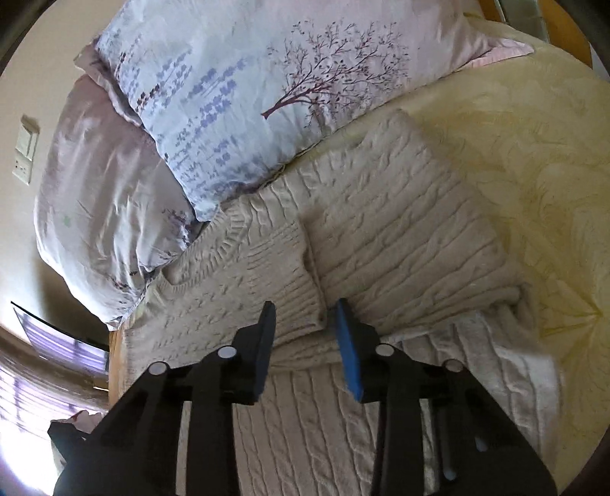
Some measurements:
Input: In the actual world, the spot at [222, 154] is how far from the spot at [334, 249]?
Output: It's about 14.9cm.
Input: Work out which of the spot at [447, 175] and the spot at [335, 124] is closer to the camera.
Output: Should be the spot at [447, 175].
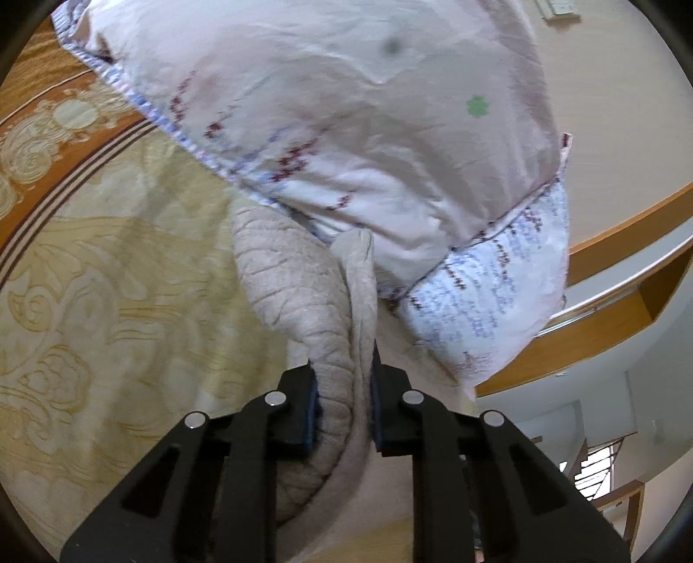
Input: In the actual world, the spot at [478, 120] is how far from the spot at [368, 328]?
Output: It's about 19.7cm.
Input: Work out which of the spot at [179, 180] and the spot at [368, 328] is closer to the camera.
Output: Should be the spot at [368, 328].
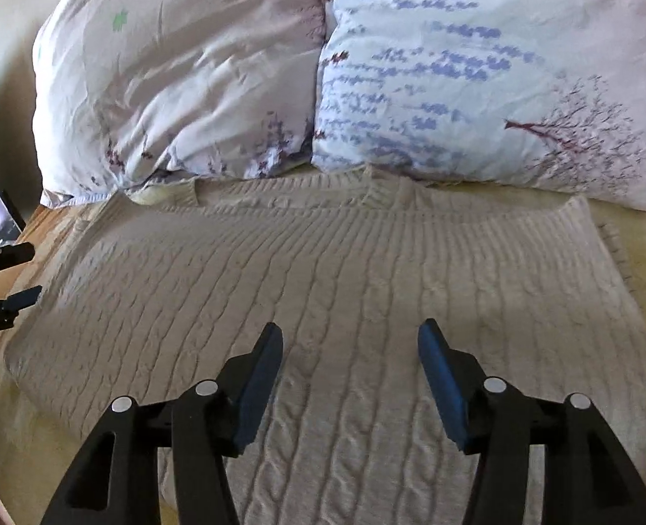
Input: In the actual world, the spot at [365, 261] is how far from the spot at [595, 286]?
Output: It's about 14.5cm.
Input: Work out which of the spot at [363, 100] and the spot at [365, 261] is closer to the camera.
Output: Should be the spot at [365, 261].
